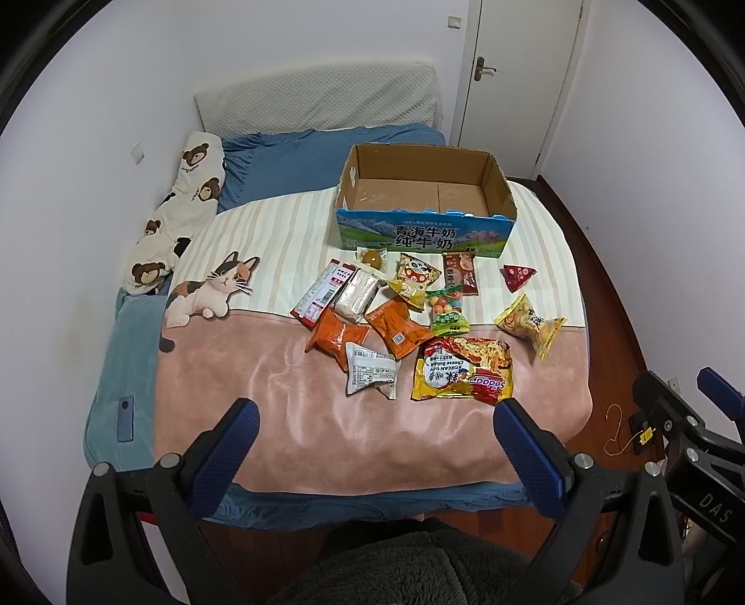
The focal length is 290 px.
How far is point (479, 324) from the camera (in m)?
0.471
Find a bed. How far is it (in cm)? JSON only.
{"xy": [297, 419], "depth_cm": 41.1}
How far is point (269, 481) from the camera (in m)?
0.376
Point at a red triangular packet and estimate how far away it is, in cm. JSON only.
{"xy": [516, 277], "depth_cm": 47.8}
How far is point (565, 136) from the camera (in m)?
1.421
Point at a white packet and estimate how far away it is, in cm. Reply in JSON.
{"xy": [369, 372], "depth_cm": 42.1}
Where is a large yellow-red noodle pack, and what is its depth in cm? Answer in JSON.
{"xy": [463, 376], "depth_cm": 40.8}
